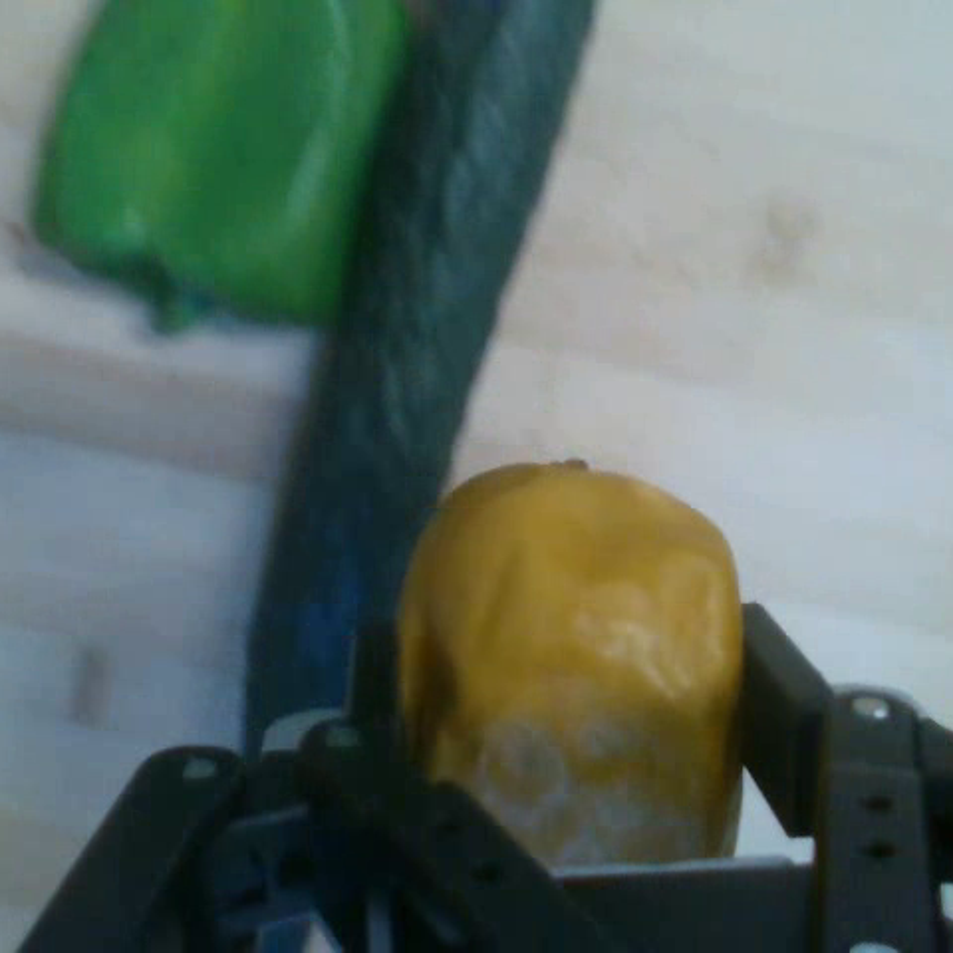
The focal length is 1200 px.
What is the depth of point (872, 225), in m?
0.276
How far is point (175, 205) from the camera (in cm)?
25.7
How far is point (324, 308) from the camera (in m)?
0.267
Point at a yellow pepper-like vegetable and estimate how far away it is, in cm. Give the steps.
Location: (572, 624)
Opposite edges: (402, 665), (741, 665)
Apparent size = 741 − 402 = 339 px
Actual size ≈ 4.5 cm
Distance = focal length × actual size / apparent size = 1200 × 4.5 / 339 = 15.9 cm
